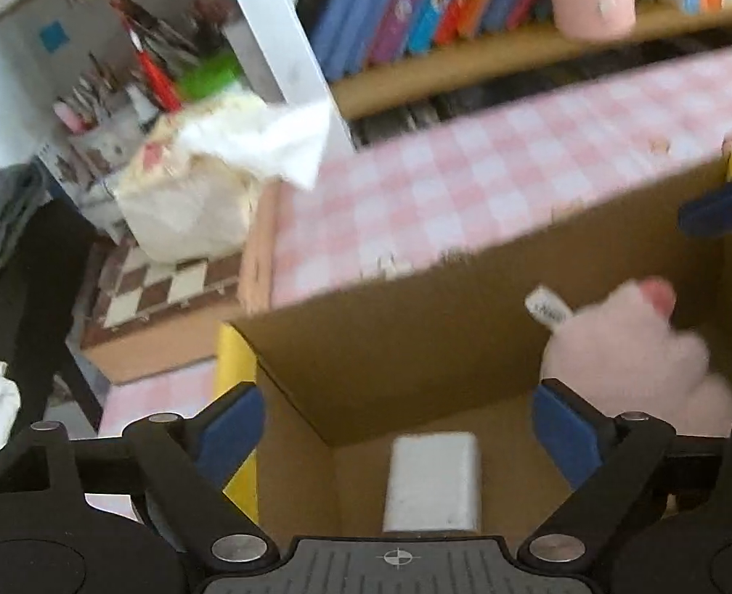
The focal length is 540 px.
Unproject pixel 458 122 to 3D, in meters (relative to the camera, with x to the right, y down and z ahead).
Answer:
(0.088, -0.166, 0.493)

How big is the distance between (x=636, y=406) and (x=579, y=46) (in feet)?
1.342

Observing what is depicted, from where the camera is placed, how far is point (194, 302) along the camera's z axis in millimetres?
363

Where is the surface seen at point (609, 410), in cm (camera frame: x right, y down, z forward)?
(9.6, 4.7, 19.8)

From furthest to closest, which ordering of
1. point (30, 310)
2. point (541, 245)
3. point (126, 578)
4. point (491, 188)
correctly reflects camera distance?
point (30, 310), point (491, 188), point (541, 245), point (126, 578)

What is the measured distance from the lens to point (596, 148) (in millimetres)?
403

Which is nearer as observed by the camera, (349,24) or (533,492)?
(533,492)

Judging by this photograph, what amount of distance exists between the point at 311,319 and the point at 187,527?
16.6 centimetres

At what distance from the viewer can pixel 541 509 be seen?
0.781 feet

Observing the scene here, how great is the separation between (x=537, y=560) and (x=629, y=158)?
39.9cm

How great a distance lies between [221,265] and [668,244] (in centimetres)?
29.0

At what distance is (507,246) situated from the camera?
212 millimetres

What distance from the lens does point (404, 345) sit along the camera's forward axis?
24.2 centimetres

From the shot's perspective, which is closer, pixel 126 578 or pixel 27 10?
pixel 126 578

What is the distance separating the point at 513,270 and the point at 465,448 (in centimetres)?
8.9

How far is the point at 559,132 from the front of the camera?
0.431 metres

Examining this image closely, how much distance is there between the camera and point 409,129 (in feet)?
1.863

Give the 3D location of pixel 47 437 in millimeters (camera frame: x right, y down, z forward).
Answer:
(-58, 26, 83)

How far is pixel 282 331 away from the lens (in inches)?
9.12

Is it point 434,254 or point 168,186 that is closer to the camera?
point 168,186

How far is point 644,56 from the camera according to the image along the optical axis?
0.511m

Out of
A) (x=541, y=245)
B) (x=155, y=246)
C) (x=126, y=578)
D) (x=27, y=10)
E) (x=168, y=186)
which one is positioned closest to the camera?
(x=126, y=578)

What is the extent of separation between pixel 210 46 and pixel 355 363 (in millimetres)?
504
